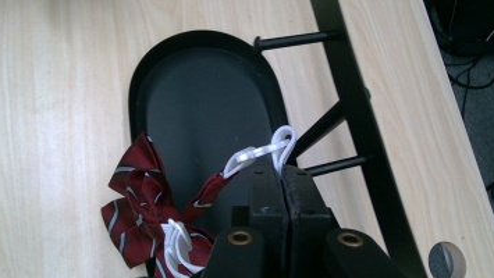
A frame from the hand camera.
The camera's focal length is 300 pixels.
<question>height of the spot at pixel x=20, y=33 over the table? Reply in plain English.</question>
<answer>Its height is 0.0 centimeters.</answer>
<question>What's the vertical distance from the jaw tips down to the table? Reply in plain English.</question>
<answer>I'd estimate 20.5 centimeters.</answer>
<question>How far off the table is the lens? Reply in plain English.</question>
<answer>It's 31.3 centimeters up.</answer>
